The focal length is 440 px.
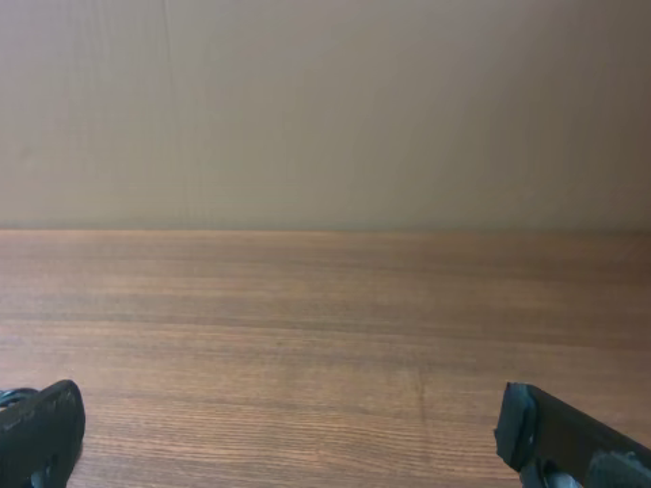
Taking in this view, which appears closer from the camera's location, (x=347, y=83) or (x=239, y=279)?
(x=239, y=279)

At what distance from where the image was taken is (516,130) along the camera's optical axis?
576 mm

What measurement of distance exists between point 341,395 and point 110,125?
18.84 inches

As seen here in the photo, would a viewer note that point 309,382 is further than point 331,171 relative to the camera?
No

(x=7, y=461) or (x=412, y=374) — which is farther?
(x=412, y=374)

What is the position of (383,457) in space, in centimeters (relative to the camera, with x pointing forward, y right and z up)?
(29.6, 3.8, -14.3)

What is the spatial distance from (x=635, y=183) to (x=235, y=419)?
59.0 centimetres

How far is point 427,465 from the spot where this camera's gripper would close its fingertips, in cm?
23.7

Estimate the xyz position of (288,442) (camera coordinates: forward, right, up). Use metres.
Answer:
(0.305, -0.026, -0.139)

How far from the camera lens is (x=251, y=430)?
31.4 centimetres

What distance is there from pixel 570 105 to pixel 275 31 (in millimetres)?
375

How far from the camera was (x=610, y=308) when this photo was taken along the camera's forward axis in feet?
1.49

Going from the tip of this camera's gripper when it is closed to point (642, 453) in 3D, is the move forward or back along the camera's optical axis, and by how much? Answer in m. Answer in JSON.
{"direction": "back", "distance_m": 0.027}

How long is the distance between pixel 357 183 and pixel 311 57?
0.573 ft

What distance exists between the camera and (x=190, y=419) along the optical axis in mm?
322

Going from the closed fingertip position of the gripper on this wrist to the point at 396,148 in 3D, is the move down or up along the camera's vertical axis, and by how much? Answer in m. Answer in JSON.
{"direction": "up", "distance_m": 0.161}

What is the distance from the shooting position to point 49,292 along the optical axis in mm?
481

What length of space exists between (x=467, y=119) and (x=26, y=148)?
2.002ft

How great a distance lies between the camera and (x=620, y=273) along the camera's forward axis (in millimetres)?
517

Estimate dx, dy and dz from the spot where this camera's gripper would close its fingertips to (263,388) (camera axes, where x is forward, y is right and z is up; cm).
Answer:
(25.7, -4.4, -8.2)

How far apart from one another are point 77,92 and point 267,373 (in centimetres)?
46.4

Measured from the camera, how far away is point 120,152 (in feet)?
1.97

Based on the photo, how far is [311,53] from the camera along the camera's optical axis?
539 millimetres

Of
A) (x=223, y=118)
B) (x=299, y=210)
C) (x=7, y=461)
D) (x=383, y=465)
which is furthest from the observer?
(x=299, y=210)

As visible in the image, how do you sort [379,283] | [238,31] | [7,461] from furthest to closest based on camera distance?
[238,31] → [379,283] → [7,461]

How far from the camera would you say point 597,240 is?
593mm

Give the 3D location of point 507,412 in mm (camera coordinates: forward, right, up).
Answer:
(98, 40, -37)
